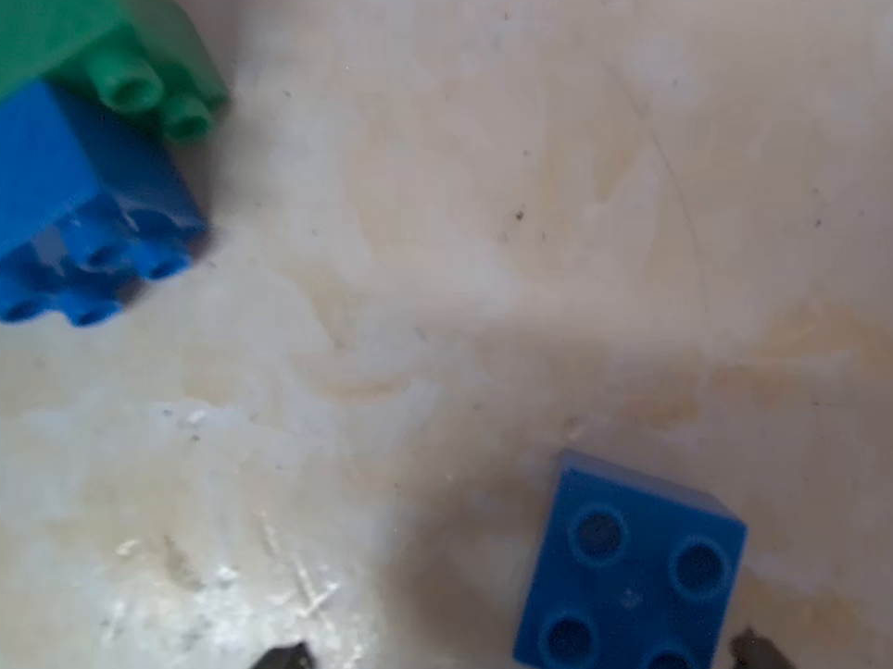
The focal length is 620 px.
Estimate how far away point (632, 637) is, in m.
0.101
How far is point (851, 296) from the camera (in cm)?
12.2
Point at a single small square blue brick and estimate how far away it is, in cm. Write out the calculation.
Location: (626, 588)
Edge pixels: (537, 560), (727, 612)
Size in pixels = √((727 - 537)² + (612 - 560)²) = 197 px
True size ≈ 3.1 cm
Distance = focal length · true size / size in pixels = 620 · 3.1 / 197 = 9.8 cm
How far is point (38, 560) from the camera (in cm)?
12.8
